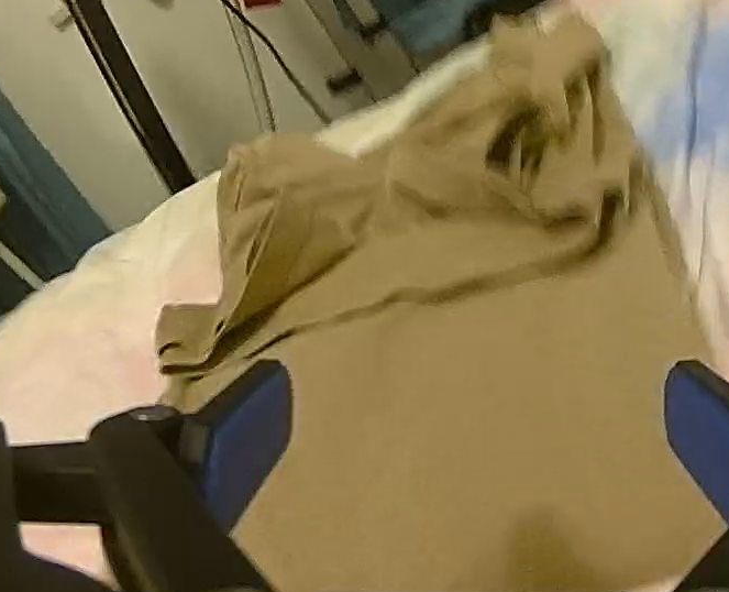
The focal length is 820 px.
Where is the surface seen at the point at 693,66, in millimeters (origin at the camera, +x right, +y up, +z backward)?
(173, 120, -396)

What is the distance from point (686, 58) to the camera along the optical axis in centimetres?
40.3

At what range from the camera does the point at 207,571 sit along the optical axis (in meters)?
0.069

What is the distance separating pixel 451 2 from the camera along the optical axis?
4.278 ft

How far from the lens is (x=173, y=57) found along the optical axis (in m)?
1.765

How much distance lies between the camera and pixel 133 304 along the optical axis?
2.020ft

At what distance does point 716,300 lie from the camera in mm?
287

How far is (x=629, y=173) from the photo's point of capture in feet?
1.149

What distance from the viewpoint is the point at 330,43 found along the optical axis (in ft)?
3.766

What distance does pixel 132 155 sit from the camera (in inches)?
76.72

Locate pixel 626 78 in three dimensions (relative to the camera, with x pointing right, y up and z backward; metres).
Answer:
(0.145, 0.121, -0.429)
